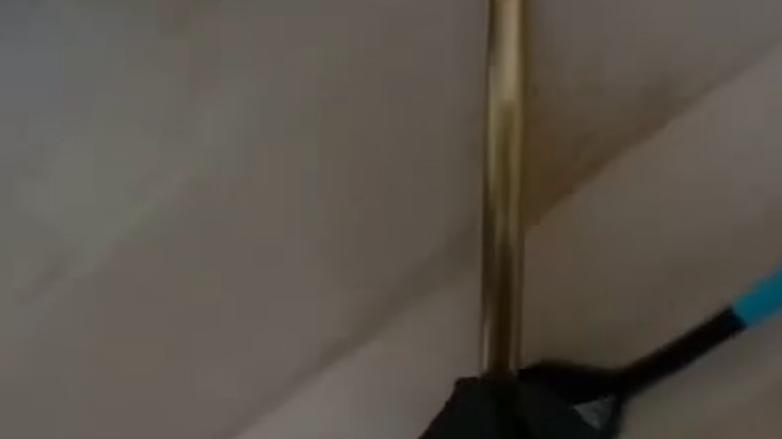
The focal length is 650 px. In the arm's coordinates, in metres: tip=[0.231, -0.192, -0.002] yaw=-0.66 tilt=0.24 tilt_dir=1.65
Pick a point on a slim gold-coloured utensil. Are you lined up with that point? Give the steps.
Slim gold-coloured utensil: pixel (503, 158)
Where the gripper would land: (512, 396)
Gap right in the image ≈ -0.002 m
Gap up in the image ≈ 0.043 m
Image right, in the arm's axes = (cos(yaw), sin(yaw)) = (cos(-0.66), sin(-0.66)) = (0.790, -0.613)
Image up, in the arm's axes = (-sin(yaw), cos(yaw)) = (0.613, 0.790)
Move = gap right × image right + gap up × image up = -0.002 × (0.790, -0.613) + 0.043 × (0.613, 0.790) = (0.025, 0.035) m
Goal = tip + move = (0.231, -0.192) + (0.025, 0.035) = (0.256, -0.157) m
Distance to move = √(0.025² + 0.035²) = 0.043 m
Lined up (within 0.02 m)? 0.043 ≥ 0.02, so no
